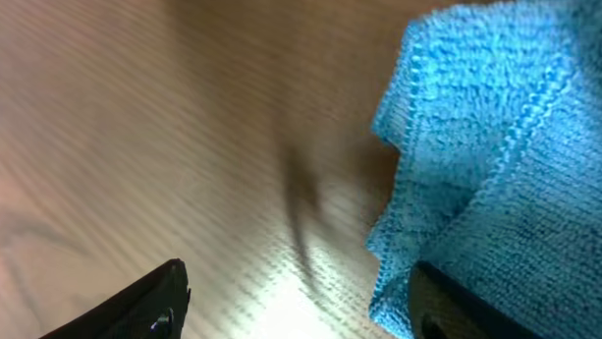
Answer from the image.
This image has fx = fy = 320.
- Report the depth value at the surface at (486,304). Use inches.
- Around 2.7 in
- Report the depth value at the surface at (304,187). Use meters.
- Around 0.128 m
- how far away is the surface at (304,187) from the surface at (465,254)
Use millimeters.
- Around 61 mm
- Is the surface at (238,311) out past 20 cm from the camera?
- Nope
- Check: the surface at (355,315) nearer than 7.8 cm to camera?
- Nope
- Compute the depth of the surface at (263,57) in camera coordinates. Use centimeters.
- Around 13.2 cm
